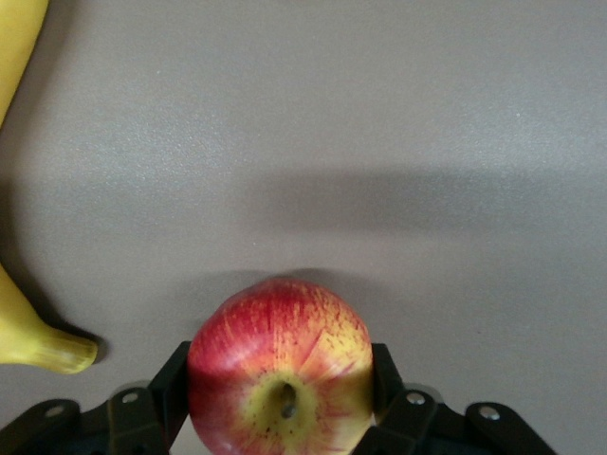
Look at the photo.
Verify: the surface at (132,163) has smaller depth from the camera than the apple at (281,347). Reply YES or NO.
NO
In the actual world, the apple at (281,347) is how far from the surface at (116,351)? Round it. Don't use digits.
Eleven centimetres
What distance separates the surface at (116,351) from the camera? Round it. Don't use digits.
Nineteen centimetres
